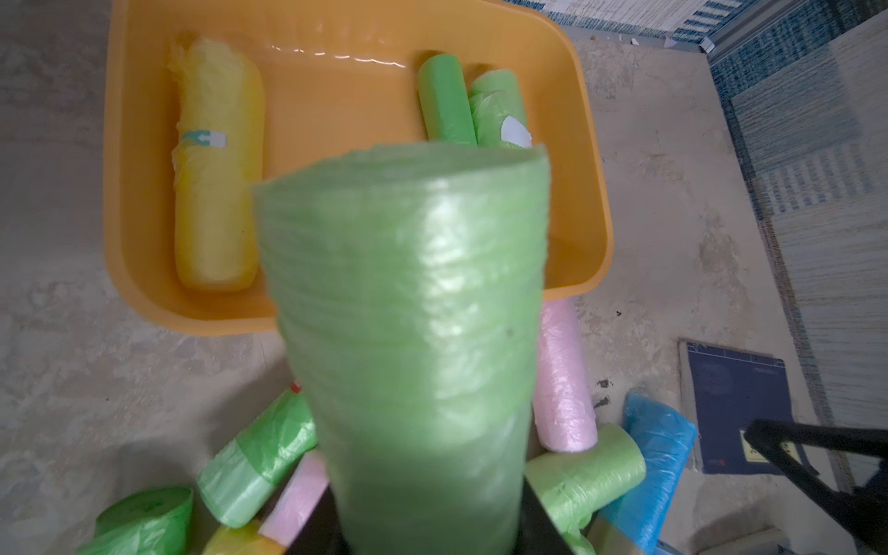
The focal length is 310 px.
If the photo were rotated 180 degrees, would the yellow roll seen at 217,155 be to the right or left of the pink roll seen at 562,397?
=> Right
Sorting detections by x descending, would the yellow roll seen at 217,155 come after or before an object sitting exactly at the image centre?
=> After
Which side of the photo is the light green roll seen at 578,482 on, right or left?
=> Right
